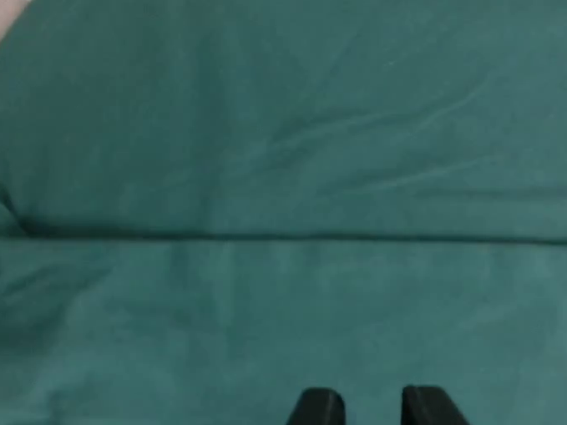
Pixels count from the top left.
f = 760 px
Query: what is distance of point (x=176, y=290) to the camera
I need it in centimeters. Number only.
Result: 30.8
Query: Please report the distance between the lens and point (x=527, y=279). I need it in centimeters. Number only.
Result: 27.0
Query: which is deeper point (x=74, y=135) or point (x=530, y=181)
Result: point (x=74, y=135)
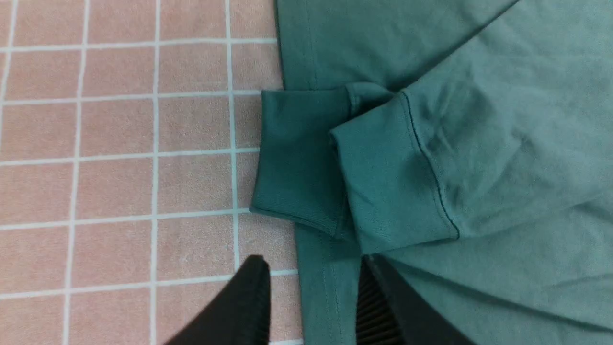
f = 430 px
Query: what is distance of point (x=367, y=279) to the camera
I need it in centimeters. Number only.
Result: 10.6
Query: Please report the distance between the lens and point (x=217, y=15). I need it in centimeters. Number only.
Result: 29.9
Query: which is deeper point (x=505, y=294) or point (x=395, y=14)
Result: point (x=395, y=14)
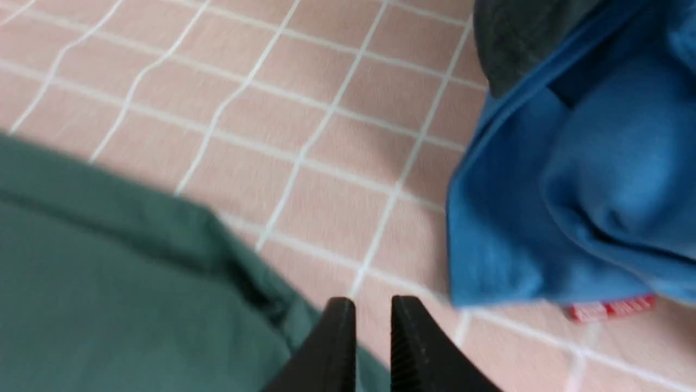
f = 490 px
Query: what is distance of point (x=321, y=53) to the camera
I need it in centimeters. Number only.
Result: 25.8
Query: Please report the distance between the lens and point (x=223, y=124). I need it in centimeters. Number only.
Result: 24.1
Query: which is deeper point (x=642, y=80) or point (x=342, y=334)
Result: point (x=642, y=80)
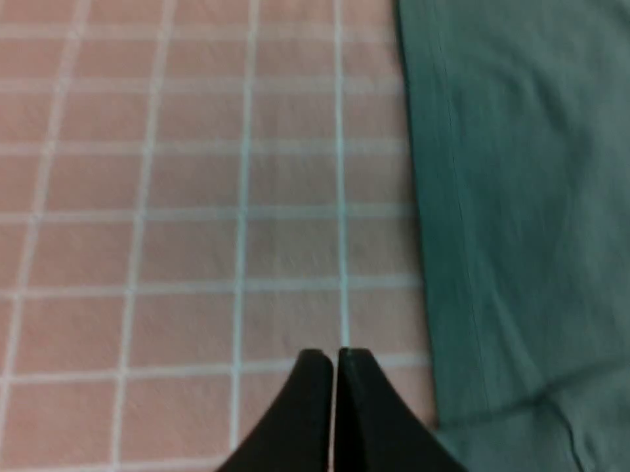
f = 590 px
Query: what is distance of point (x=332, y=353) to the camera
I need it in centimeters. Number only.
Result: 24.9
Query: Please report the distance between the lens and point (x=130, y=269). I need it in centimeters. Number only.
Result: 26.1
